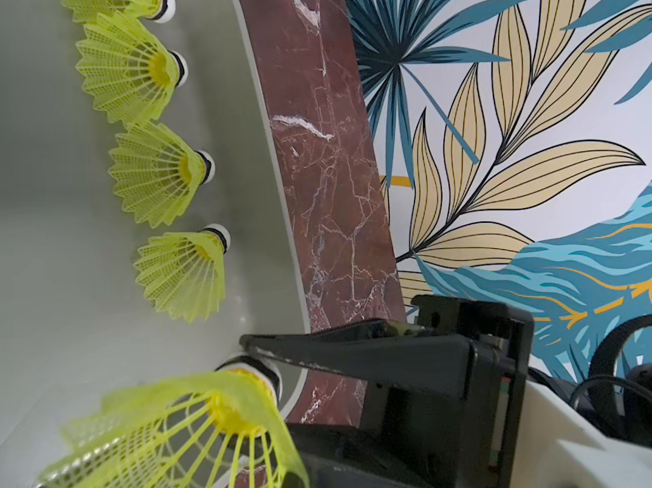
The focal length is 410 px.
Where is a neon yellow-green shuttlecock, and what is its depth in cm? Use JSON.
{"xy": [133, 74], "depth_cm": 29.0}
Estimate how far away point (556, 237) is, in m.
0.595
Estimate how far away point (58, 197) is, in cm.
25.3
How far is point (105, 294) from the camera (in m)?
0.270
